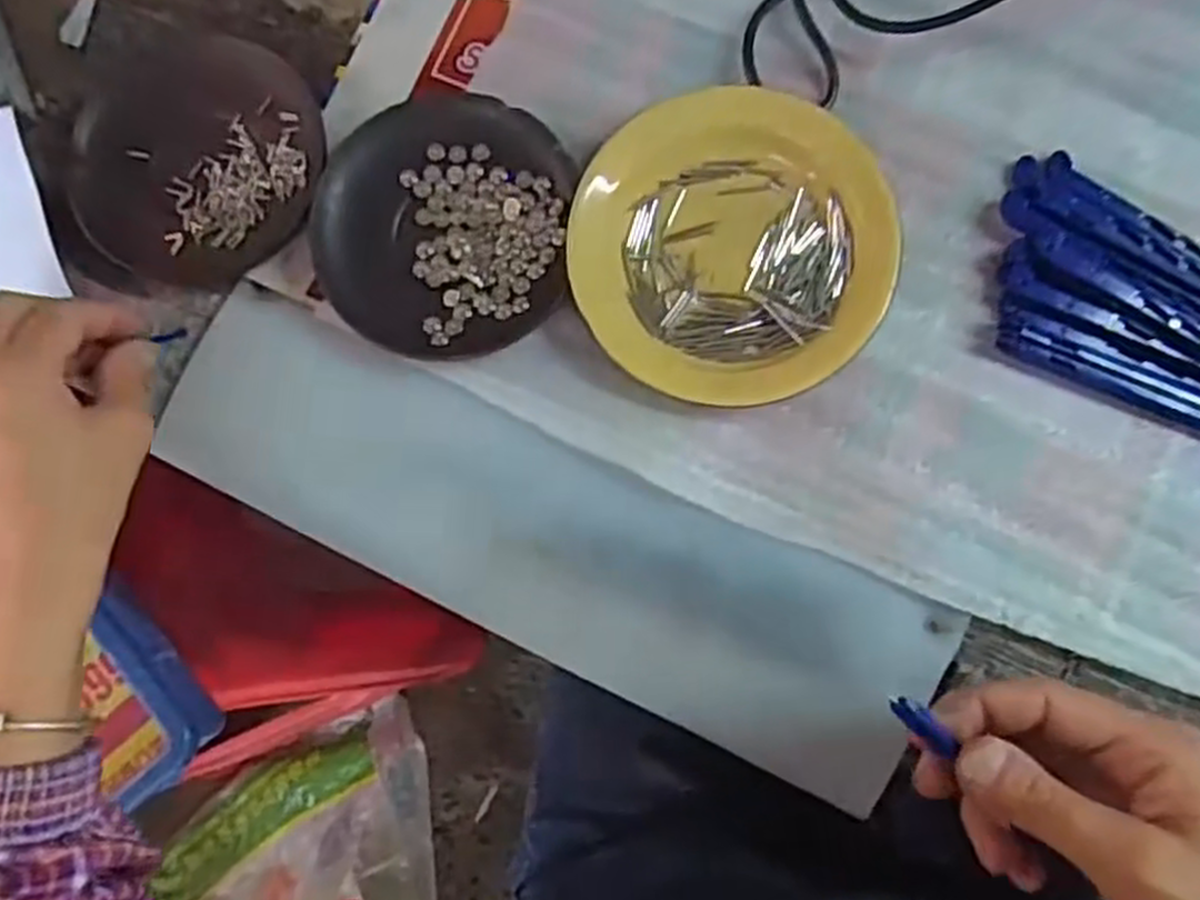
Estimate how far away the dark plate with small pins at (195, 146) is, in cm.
41.6
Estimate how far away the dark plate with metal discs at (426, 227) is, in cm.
39.1
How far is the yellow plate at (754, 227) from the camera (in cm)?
36.8
